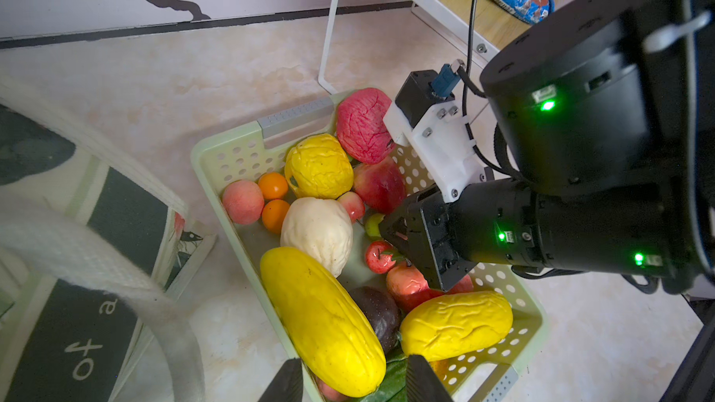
- With the gripper held still, would the handles seen at [94, 260] need to move right to line up with it? Yes or no?
- Yes.
- Which of the two, the pale-green basket seen at [224, 155] or the long yellow fruit seen at [322, 321], is closer to the gripper's fingertips right now?
- The long yellow fruit.
- Toward the handles seen at [94, 260], does the long yellow fruit seen at [322, 321] need to move up or down in the image?
- Up.
